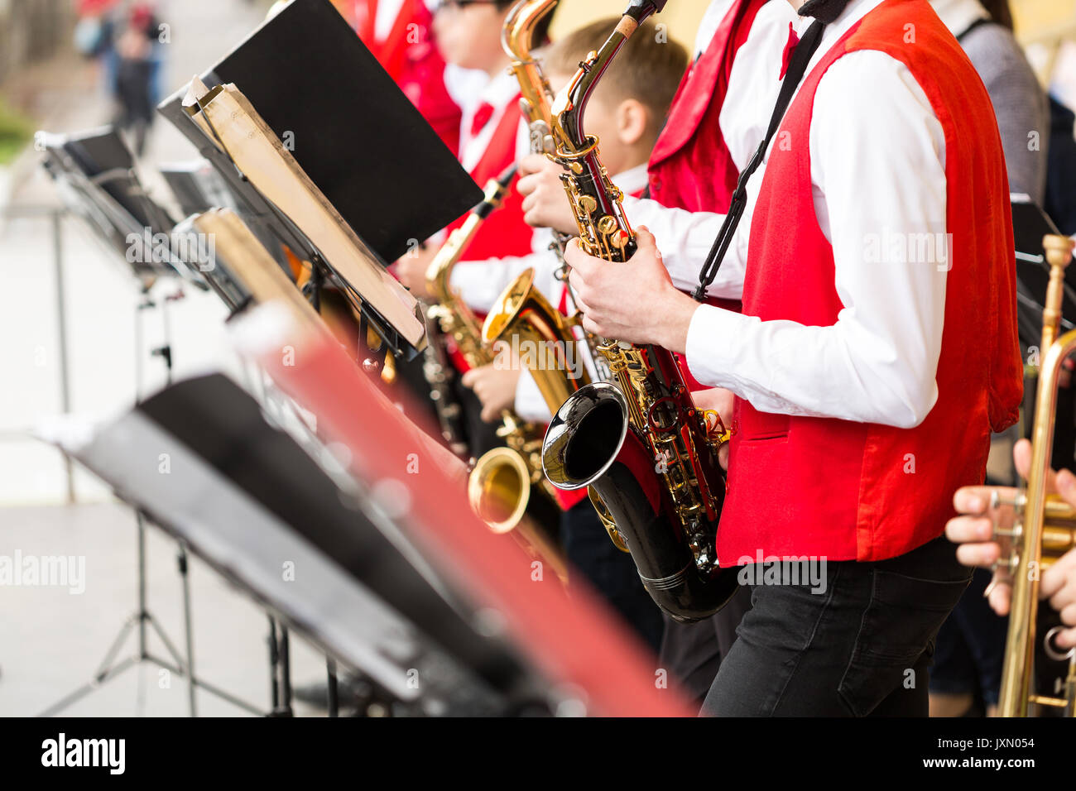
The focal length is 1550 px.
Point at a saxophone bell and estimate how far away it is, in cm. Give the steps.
Position in the image: (633, 500)
Opposite edges: (566, 401), (710, 615)
Size in the image = √((710 - 566)² + (615 - 401)²) = 258 px
Physical size ≈ 28.1 cm
Distance = focal length · physical size / size in the image = 1550 · 28.1 / 258 = 168.8 cm
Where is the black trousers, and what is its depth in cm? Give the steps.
Position in the image: (843, 639)
Opposite edges: (703, 706), (969, 579)
Size in the image = √((969 - 703)² + (706 - 579)²) = 295 px
Physical size ≈ 27.7 cm
Distance = focal length · physical size / size in the image = 1550 · 27.7 / 295 = 145.5 cm
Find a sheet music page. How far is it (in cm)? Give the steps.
Position in the image: (302, 204)
Opposite edges: (197, 82), (423, 338)
Size in the image = √((423 - 197)² + (338 - 82)²) = 341 px
Physical size ≈ 32.7 cm
Distance = focal length · physical size / size in the image = 1550 · 32.7 / 341 = 148.6 cm
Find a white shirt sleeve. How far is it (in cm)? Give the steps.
Position in the image: (867, 255)
Opposite edges: (816, 414), (906, 68)
Size in the image = √((906 - 816)² + (414 - 68)²) = 358 px
Physical size ≈ 31.3 cm
Distance = focal length · physical size / size in the image = 1550 · 31.3 / 358 = 135.5 cm
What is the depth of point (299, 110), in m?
1.562
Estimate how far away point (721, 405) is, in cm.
175.9
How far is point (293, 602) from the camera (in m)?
0.905
